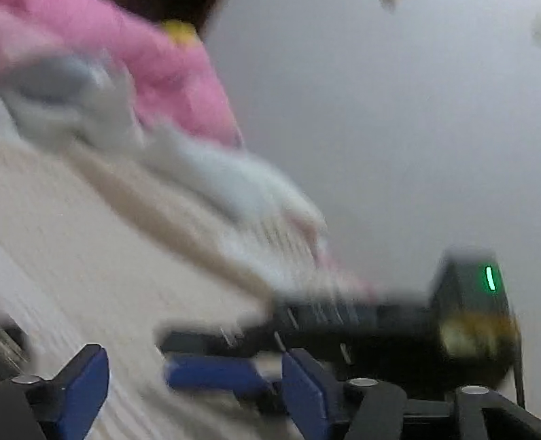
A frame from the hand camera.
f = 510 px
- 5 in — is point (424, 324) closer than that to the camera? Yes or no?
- no
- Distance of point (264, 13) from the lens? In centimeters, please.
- Point (264, 13) sits about 210.6 cm away.
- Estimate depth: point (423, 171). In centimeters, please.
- Roughly 159.4 cm.
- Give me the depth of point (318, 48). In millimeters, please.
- Its depth is about 1906 mm.
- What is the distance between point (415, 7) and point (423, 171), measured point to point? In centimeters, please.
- Just about 60.4 cm.
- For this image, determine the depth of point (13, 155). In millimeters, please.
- About 526 mm.
